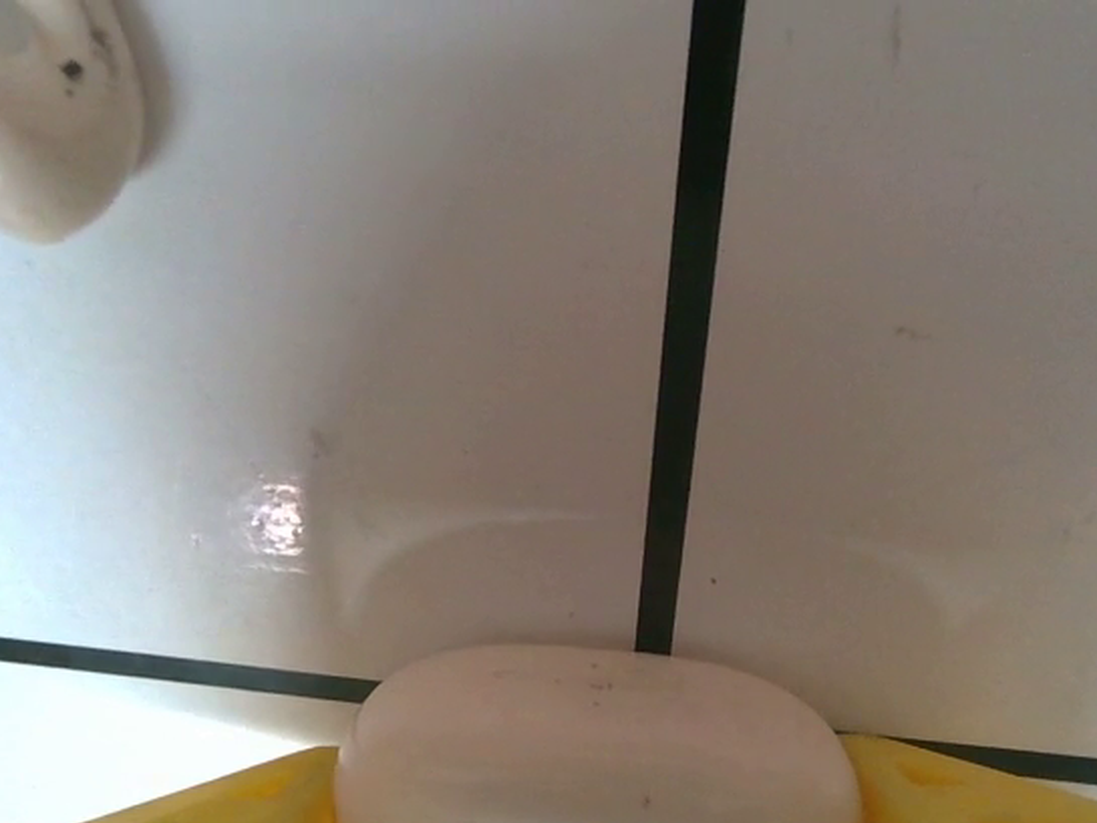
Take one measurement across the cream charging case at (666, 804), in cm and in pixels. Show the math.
Real span ≈ 5.0 cm
Edges: (337, 804), (860, 804)
Span in the image = 860 - 337 = 523 px
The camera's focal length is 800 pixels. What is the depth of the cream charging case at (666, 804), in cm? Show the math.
Depth = focal length · real span / span in the image = 800 · 5.0 / 523 = 7.6 cm
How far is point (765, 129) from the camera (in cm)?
6.3
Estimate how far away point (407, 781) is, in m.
0.073
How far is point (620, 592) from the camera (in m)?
0.085
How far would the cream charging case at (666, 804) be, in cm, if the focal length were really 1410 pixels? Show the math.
Depth = focal length · real span / span in the image = 1410 · 5.0 / 523 = 13.5 cm
